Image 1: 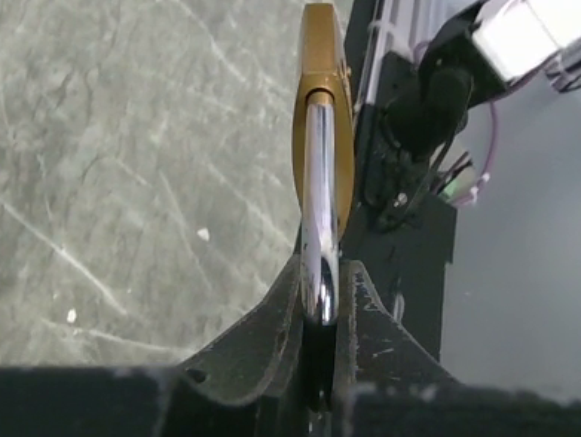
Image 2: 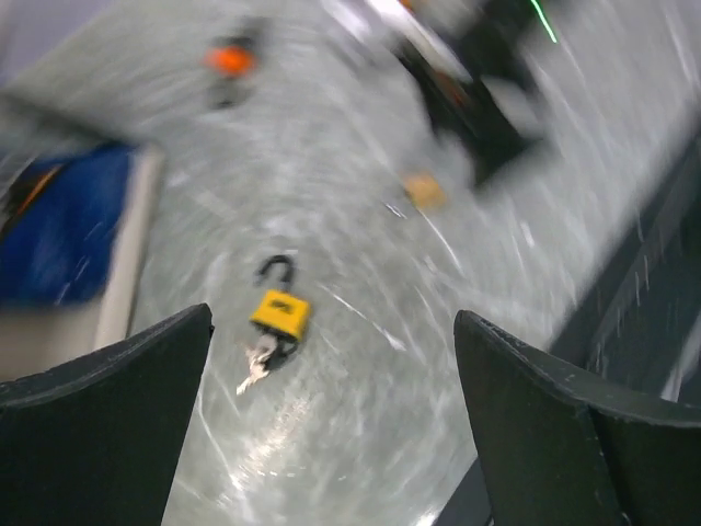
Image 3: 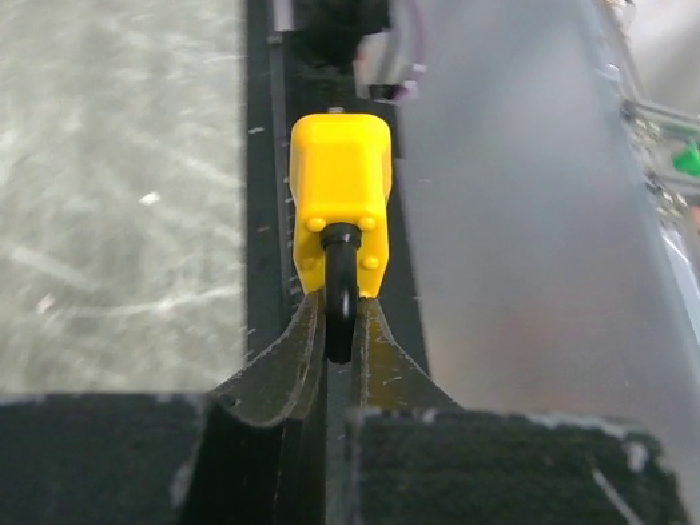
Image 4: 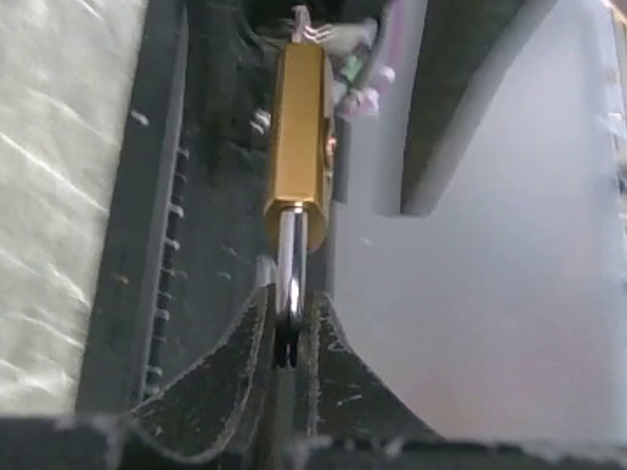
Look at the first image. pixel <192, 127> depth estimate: 47 cm.
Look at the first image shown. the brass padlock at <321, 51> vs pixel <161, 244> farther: Pixel <161, 244>.
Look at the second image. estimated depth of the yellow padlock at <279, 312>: 39 cm.
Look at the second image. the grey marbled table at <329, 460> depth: 37 cm.
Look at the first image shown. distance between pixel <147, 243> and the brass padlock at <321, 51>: 29 cm.
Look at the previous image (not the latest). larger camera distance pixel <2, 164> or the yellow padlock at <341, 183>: Pixel <2, 164>.
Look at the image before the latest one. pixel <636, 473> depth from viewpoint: 3 cm.
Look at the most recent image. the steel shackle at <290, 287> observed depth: 12 cm.
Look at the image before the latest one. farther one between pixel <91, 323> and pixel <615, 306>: Pixel <615, 306>.
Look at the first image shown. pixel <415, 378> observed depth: 8 cm.
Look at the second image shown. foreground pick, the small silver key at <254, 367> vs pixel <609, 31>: The small silver key at <254, 367>.
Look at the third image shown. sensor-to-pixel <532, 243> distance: 55 cm.
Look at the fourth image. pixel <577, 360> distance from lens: 61 cm.
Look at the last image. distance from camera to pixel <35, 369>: 33 cm.
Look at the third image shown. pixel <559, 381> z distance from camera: 50 cm.
